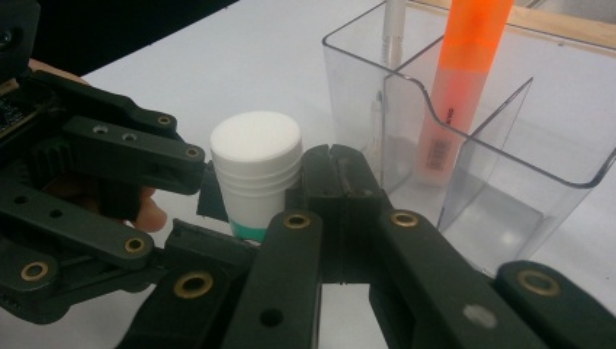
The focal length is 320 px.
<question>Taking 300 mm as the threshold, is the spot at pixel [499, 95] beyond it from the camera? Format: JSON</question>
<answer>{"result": false}</answer>
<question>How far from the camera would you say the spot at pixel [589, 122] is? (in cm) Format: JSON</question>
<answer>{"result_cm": 14.4}</answer>
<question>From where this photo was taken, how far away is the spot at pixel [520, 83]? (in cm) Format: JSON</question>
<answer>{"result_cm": 15.7}</answer>
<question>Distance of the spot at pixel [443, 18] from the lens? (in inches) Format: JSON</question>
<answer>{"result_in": 6.5}</answer>
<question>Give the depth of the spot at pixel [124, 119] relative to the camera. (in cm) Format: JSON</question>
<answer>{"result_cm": 12.8}</answer>
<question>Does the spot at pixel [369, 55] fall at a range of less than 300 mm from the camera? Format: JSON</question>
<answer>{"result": true}</answer>
